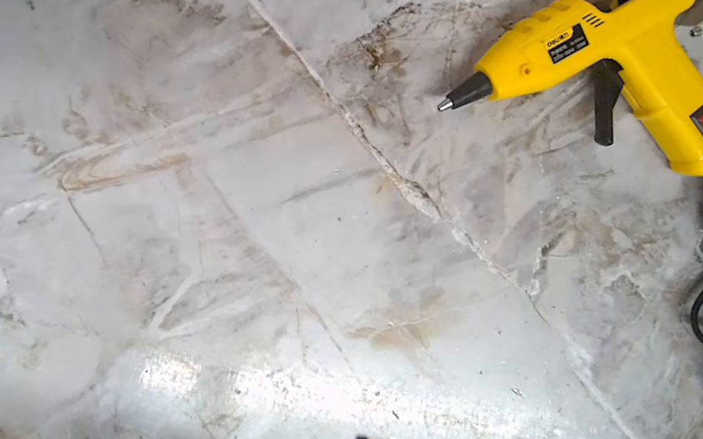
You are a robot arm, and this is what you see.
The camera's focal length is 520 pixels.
The spot at pixel (218, 51) and the spot at pixel (659, 284): how much farther off is the second one?
=> roughly 4.7 cm
i need the depth for the spot at pixel (249, 404)
=> roughly 29.9 cm
From the camera, how far is the spot at pixel (476, 12)?
=> roughly 29.7 cm
